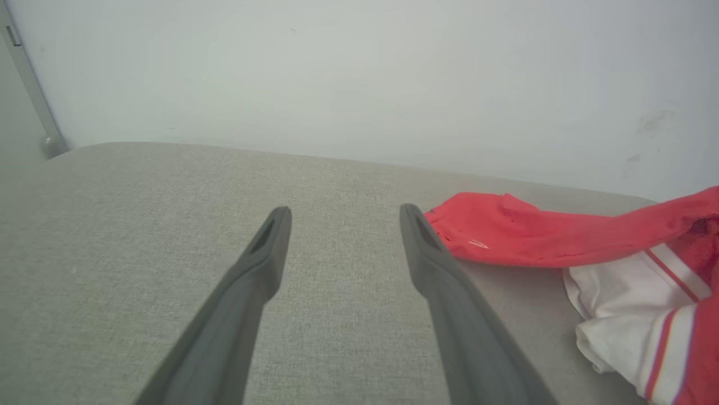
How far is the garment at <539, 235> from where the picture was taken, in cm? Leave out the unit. 27.1
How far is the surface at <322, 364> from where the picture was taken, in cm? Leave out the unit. 17.7
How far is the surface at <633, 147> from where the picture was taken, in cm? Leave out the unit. 64.8
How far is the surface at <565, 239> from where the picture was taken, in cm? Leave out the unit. 24.9
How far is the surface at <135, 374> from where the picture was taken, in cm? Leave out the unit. 15.9
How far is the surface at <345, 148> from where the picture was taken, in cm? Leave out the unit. 64.2
